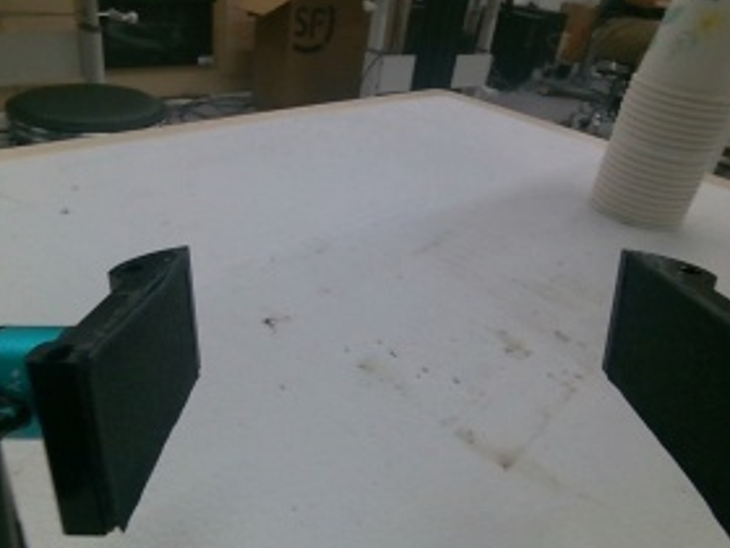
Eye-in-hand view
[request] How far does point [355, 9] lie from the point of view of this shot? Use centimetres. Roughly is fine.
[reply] 252 centimetres
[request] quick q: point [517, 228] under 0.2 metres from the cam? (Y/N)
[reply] N
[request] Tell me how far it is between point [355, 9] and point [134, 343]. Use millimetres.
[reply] 2716 millimetres
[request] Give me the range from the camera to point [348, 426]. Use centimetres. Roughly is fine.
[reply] 21 centimetres
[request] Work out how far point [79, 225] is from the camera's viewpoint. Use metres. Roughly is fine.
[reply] 0.31 metres
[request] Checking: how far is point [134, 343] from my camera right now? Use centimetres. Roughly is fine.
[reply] 8 centimetres
